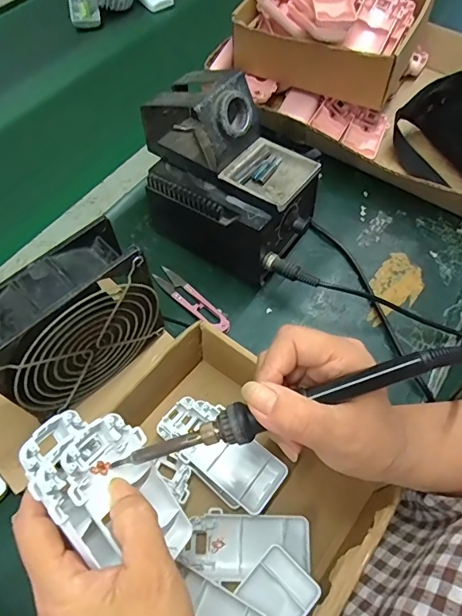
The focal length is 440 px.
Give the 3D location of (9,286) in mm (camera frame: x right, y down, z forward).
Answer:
(-133, -13, 265)

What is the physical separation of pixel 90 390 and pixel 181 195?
0.656ft

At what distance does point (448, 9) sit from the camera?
3.328ft

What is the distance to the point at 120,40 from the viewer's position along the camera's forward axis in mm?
752

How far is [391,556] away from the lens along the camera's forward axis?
322 mm

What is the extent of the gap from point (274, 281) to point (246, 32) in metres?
0.324

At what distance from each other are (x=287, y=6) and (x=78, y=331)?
49.3 centimetres

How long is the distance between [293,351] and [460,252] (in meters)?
0.357

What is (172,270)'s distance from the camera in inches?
18.77

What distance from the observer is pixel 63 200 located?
0.875m

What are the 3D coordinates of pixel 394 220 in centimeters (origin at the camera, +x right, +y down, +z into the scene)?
(19.4, -10.4, 52.4)

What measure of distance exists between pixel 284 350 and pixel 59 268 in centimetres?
14.4

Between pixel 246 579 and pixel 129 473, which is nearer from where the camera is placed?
pixel 129 473

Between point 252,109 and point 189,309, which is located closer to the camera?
point 252,109

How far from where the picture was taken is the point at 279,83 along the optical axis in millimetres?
597

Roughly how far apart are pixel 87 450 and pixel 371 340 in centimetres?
30.1

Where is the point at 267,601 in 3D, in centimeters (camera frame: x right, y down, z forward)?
(2.7, 21.1, 31.9)

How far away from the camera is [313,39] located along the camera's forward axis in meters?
0.509

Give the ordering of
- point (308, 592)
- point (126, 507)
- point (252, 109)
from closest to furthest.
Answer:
point (126, 507) → point (308, 592) → point (252, 109)

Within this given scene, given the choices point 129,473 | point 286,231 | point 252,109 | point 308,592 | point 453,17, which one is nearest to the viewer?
point 129,473

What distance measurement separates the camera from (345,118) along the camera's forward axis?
23.76 inches

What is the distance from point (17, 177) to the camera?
2.689ft
